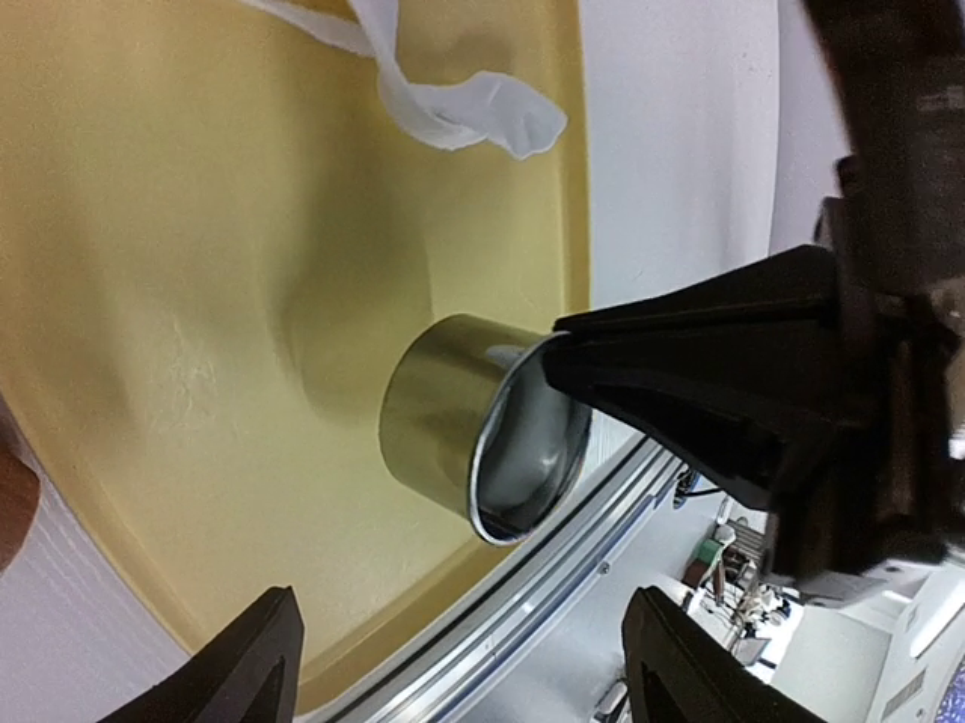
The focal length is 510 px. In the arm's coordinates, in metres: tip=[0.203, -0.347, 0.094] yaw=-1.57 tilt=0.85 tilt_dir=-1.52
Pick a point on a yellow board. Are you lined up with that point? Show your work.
Yellow board: pixel (229, 241)
Going straight down, the gripper lands at: (258, 448)
Error right in the image ≈ 0.002 m
Error up in the image ≈ 0.064 m
Image right, in the arm's axes = (cos(yaw), sin(yaw)) = (cos(-1.57), sin(-1.57)) = (0.001, -1.000)
Image up, in the arm's axes = (-sin(yaw), cos(yaw)) = (1.000, 0.001)
Move = error right · image right + error up · image up = 0.002 · (0.001, -1.000) + 0.064 · (1.000, 0.001) = (0.064, -0.002) m
Goal = tip + move = (0.203, -0.347) + (0.064, -0.002) = (0.267, -0.349) m
Distance to move = √(0.064² + (-0.002)²) = 0.064 m
Lined up (within 0.02 m)? 0.064 ≥ 0.02, so no
